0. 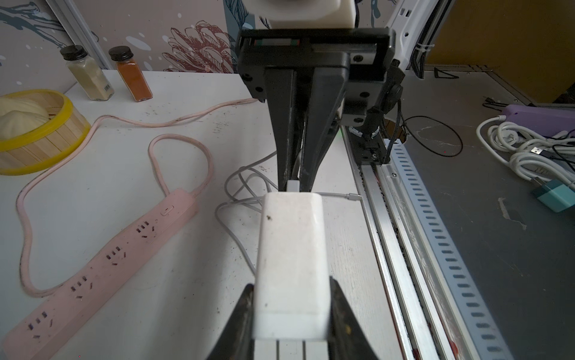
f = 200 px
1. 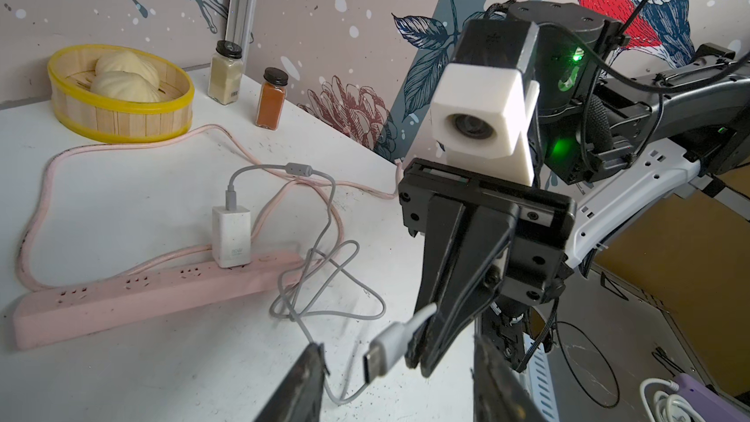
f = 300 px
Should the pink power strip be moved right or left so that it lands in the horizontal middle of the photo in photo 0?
Right.
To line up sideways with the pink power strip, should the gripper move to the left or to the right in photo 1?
Left.
